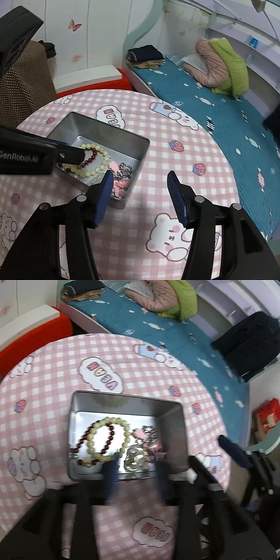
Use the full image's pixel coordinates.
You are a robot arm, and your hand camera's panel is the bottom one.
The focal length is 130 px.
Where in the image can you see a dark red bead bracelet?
(83, 439)

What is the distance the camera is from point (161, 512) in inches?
7.27

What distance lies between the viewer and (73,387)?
19.1 cm

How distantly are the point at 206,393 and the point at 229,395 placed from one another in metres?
0.81

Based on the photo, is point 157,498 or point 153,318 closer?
point 157,498

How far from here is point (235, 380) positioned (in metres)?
1.08

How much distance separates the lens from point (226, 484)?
10.26 inches

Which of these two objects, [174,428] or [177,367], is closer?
[174,428]

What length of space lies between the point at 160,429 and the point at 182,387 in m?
0.12

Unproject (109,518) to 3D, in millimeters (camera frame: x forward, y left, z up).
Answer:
(153, 44, -147)

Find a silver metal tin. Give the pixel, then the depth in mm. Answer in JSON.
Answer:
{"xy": [175, 418], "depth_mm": 189}

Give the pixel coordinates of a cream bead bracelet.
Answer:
(109, 421)

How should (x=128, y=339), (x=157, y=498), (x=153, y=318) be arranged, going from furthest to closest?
(x=153, y=318) > (x=128, y=339) > (x=157, y=498)

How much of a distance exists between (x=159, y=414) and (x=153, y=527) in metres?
0.20

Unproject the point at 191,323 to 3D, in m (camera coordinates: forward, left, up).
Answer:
(1.157, -0.615, 1.121)

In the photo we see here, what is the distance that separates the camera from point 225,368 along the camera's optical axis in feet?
3.46

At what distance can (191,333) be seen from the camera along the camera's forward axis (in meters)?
1.03

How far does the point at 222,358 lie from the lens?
1125 mm

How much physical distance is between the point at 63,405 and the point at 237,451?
0.816ft

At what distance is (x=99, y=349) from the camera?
0.757 feet
